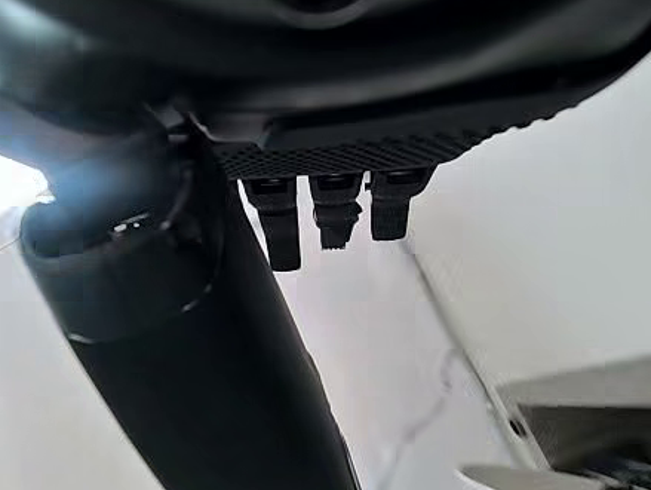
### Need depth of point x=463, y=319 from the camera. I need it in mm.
604 mm.

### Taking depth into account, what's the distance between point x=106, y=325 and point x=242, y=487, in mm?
38 mm.

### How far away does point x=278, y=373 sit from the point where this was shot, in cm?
7.4 cm.

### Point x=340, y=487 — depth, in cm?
8.5 cm.

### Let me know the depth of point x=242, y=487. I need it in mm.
73 mm.

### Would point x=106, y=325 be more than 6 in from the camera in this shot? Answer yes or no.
No.

